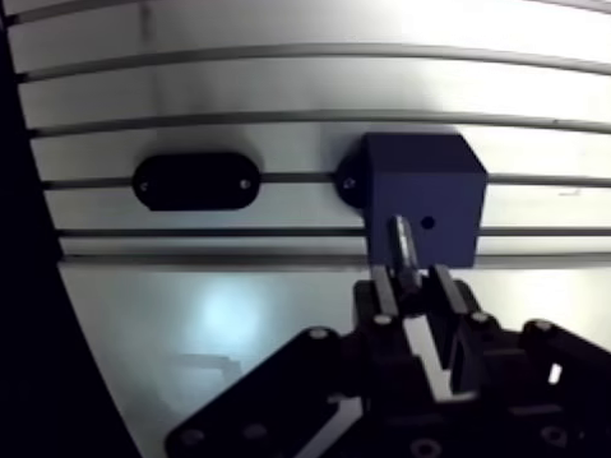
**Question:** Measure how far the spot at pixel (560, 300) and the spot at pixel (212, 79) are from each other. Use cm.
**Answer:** 36.7

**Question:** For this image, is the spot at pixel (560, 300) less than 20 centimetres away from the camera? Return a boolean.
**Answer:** false

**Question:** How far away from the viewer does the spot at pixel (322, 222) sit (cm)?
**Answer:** 39.9

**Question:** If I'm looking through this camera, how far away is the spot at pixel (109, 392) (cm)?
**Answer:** 53.0

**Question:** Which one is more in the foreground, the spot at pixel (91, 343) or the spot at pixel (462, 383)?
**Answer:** spot at pixel (462, 383)

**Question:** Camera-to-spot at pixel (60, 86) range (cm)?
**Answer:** 34.4

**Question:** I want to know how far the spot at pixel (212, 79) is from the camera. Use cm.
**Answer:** 34.1

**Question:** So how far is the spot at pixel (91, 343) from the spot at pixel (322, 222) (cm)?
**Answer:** 28.0

